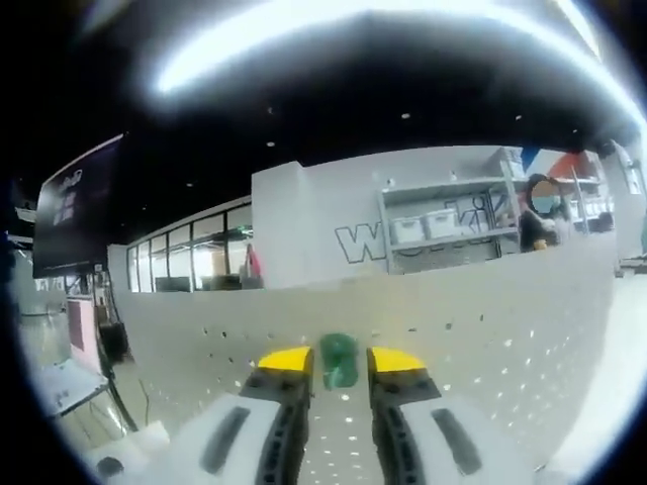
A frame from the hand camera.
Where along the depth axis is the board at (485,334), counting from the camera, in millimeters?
Depth: 115 mm.
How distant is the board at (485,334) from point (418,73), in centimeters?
About 225.2 cm, straight-line.
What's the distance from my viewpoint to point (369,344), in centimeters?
It's 13.3 cm away.
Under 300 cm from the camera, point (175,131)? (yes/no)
Yes.
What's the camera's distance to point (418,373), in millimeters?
77 mm, roughly.
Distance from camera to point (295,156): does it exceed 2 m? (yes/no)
Yes.
